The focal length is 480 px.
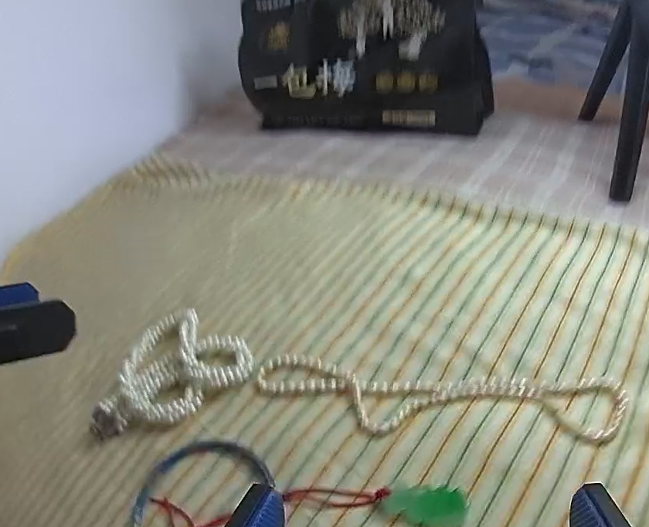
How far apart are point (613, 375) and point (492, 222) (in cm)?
12.4

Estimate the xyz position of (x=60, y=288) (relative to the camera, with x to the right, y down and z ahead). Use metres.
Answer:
(-0.217, 0.008, 0.346)

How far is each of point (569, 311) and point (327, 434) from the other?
12.7cm

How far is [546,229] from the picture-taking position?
0.841 feet

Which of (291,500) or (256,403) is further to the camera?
(256,403)

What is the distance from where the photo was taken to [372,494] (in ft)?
0.53

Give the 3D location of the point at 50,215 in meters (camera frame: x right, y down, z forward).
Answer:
(-0.298, -0.067, 0.454)

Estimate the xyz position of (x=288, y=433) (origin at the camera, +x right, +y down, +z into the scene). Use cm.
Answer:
(-1.7, 7.1, 19.4)

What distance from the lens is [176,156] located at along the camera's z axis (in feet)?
1.61

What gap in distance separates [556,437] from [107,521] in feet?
0.67

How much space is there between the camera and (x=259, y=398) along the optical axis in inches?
8.41

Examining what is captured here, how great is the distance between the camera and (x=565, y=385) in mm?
175

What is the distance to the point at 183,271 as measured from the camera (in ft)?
1.01

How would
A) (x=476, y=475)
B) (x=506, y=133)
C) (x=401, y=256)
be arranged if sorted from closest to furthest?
(x=476, y=475), (x=401, y=256), (x=506, y=133)

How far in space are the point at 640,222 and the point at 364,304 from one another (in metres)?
0.18

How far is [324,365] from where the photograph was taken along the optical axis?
216 millimetres

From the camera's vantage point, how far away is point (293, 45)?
0.42m

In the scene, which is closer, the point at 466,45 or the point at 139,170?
the point at 466,45

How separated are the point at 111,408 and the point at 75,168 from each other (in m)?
0.35

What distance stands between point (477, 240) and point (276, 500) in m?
0.20

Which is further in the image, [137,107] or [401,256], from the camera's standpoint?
[137,107]

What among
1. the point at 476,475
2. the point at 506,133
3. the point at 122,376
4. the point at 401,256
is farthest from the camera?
the point at 506,133

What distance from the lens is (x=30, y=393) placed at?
26.5cm
